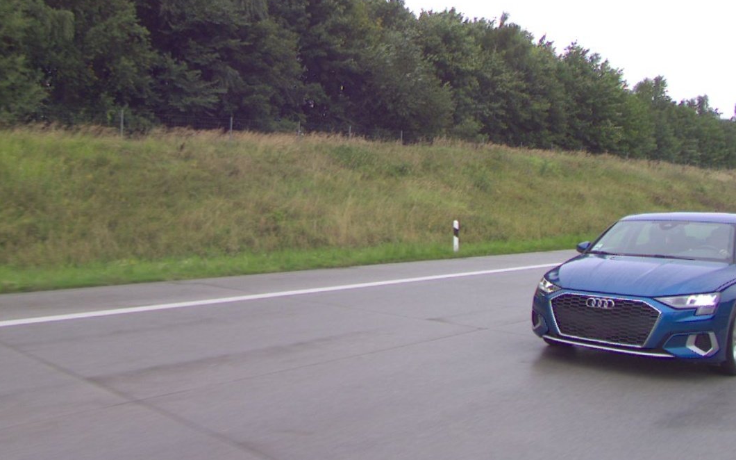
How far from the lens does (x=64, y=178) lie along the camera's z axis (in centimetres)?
1846

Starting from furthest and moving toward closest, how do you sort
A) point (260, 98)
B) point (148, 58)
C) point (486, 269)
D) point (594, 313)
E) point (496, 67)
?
point (496, 67) > point (260, 98) > point (148, 58) > point (486, 269) > point (594, 313)

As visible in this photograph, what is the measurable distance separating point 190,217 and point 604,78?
70.8 m

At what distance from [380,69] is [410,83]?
246 centimetres

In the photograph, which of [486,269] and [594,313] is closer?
[594,313]

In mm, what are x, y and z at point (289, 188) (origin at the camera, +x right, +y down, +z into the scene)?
(-2844, -1440, 24916)

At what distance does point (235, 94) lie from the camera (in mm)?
37674

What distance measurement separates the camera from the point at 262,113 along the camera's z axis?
39.1 meters

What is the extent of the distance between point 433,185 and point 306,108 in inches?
1057

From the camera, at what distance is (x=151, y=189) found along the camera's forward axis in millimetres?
19858

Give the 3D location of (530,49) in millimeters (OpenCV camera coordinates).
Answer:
(16070, -17526, 72599)

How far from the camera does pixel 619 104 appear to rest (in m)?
83.8

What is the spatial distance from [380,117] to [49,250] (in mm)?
39263

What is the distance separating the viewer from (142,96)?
32400 millimetres

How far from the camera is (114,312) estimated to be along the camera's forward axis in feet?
29.1

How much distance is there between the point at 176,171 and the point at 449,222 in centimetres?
1123

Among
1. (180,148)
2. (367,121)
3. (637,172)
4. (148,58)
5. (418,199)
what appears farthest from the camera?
(637,172)

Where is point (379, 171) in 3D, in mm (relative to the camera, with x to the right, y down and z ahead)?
(446, -2540, 31646)

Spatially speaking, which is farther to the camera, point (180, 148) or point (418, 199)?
point (418, 199)

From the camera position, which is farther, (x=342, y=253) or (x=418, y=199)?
(x=418, y=199)

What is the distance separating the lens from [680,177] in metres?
64.4

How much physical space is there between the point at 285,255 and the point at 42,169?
25.8 feet

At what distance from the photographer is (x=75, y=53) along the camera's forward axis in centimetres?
3054
